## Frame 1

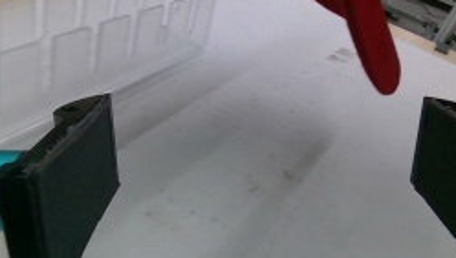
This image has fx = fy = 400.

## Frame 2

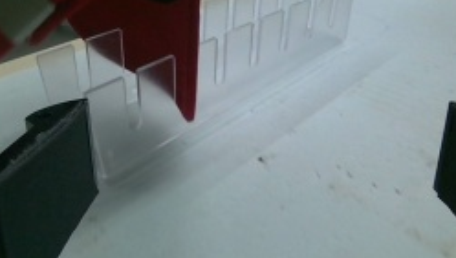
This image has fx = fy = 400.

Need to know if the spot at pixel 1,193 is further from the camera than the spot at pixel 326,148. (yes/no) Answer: No
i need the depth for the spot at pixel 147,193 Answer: Roughly 26.3 cm
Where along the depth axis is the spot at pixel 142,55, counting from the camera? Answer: Roughly 25.2 cm
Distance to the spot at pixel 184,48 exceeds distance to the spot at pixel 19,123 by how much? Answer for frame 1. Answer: Roughly 11.6 cm
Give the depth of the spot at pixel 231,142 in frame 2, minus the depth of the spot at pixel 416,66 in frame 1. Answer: -25.9 cm
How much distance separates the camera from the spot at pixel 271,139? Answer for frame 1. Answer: Roughly 35.1 cm
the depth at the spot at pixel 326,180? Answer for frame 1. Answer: Roughly 32.5 cm
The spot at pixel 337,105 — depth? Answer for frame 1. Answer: Roughly 42.9 cm
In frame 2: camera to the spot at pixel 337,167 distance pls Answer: Roughly 28.5 cm
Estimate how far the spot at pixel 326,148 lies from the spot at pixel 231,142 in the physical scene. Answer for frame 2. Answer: Roughly 7.3 cm
